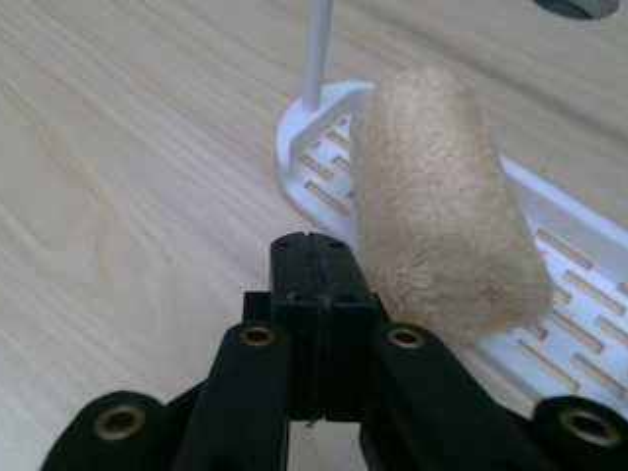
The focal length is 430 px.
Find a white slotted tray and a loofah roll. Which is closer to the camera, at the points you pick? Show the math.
White slotted tray: pixel (597, 354), depth ≈ 14.2 cm
Loofah roll: pixel (452, 260), depth ≈ 11.7 cm
Depths: 11.7 < 14.2
Answer: loofah roll
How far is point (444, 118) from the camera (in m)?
0.13
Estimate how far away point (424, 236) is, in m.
0.12
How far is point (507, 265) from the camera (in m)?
0.11
